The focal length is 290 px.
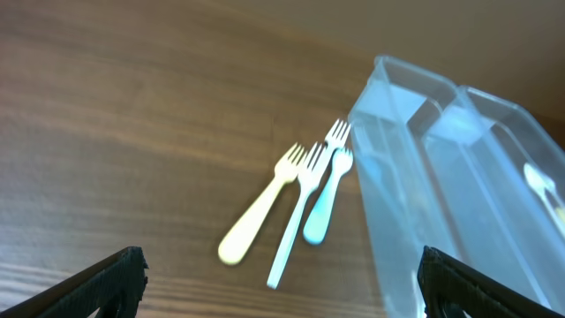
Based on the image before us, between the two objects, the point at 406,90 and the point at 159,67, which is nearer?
the point at 159,67

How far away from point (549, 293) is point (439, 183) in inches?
6.65

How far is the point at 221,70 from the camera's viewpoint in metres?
0.404

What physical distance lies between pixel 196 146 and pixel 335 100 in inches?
9.61

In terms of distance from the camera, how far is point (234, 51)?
445 mm

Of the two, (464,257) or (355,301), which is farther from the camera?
(464,257)

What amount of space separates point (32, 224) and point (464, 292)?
0.266 metres

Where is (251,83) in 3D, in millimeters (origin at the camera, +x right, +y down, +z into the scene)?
(-46, -108, 408)

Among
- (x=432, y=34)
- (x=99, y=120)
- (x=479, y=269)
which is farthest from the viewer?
(x=432, y=34)

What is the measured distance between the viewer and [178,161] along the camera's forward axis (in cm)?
28.5

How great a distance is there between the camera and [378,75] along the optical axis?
0.351 metres

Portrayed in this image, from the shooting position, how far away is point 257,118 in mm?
364

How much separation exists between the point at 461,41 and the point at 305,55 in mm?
358

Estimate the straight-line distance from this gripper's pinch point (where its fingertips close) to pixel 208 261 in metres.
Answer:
0.159

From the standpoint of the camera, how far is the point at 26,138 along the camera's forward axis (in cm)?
24.6

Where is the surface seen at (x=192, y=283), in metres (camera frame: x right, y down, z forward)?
(-0.070, 0.095, 0.220)

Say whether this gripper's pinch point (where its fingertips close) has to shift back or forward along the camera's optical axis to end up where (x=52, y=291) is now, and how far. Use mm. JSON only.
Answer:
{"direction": "back", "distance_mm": 31}

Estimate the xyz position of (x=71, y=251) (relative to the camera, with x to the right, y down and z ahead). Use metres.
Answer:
(-0.153, 0.066, 0.205)

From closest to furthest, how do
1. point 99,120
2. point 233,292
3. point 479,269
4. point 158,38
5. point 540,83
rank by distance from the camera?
point 233,292, point 99,120, point 479,269, point 158,38, point 540,83

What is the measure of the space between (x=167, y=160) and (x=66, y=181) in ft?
0.269

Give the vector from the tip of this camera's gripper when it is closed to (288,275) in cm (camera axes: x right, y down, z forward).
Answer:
(0.5, 6.7, 15.4)

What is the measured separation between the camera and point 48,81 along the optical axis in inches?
11.48

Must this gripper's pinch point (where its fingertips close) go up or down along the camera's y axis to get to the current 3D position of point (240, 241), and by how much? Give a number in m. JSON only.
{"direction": "down", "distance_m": 0.037}

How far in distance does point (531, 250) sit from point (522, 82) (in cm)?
52.6

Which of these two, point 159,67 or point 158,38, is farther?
point 158,38

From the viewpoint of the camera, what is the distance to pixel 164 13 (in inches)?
17.55

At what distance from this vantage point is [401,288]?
0.272 meters
